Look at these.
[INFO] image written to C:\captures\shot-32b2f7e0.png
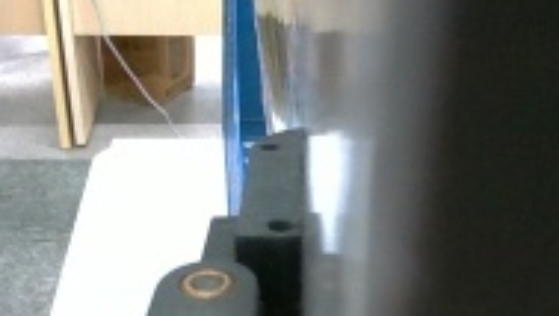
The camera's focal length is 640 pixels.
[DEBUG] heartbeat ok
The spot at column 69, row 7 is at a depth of 5.3 ft.
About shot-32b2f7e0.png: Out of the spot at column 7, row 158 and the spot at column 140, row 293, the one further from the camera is the spot at column 7, row 158.
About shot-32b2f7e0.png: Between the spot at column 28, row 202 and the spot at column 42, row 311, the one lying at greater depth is the spot at column 28, row 202.
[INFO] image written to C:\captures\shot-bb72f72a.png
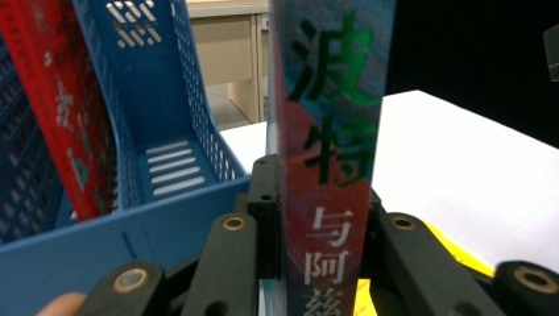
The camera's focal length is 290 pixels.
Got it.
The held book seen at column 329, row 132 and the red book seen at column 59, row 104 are 0.7 ft apart.
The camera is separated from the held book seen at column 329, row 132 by 0.2 ft.
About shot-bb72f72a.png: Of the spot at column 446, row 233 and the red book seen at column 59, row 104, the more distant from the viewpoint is the spot at column 446, row 233.
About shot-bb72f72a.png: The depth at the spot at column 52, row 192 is 1.0 ft.
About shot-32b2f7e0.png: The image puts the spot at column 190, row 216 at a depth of 1.4 ft.
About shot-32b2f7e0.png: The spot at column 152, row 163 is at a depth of 1.6 ft.
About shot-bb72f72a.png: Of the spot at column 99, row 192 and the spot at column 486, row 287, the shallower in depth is the spot at column 486, row 287.
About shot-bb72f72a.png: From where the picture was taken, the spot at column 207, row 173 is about 1.1 ft away.
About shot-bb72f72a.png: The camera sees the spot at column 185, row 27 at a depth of 0.9 ft.
